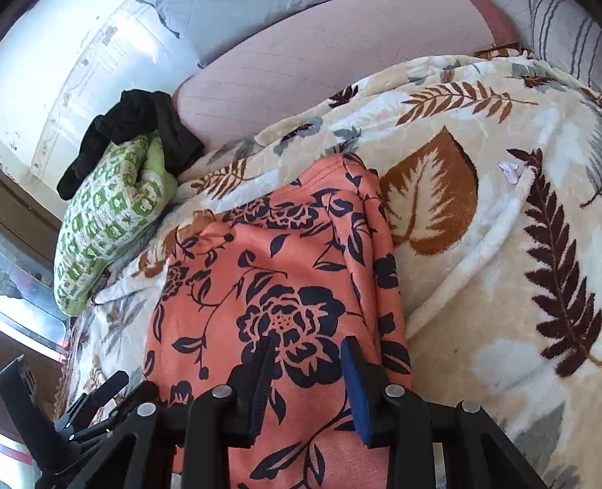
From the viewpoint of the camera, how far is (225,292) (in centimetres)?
19.4

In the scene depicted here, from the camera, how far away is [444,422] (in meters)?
0.062

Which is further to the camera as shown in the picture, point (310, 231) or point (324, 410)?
point (310, 231)

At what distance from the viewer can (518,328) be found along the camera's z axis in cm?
11.2

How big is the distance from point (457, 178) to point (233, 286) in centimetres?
22.0

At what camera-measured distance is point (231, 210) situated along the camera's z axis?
0.976 feet

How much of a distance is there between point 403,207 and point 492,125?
0.523 ft

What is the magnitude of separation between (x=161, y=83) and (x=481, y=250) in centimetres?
85.0

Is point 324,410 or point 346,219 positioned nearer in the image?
point 324,410

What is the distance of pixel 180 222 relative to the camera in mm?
426

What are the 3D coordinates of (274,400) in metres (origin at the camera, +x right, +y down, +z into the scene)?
(-0.015, 0.086, 0.122)

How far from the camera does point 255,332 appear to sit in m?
0.155

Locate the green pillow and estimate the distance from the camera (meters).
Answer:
(109, 214), 0.389 meters

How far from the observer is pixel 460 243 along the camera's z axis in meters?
0.170

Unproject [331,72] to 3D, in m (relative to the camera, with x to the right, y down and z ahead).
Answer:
(0.048, -0.291, 0.357)

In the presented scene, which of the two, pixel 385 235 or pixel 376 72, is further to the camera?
pixel 376 72

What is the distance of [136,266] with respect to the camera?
0.408m

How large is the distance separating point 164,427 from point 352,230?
15.3 centimetres
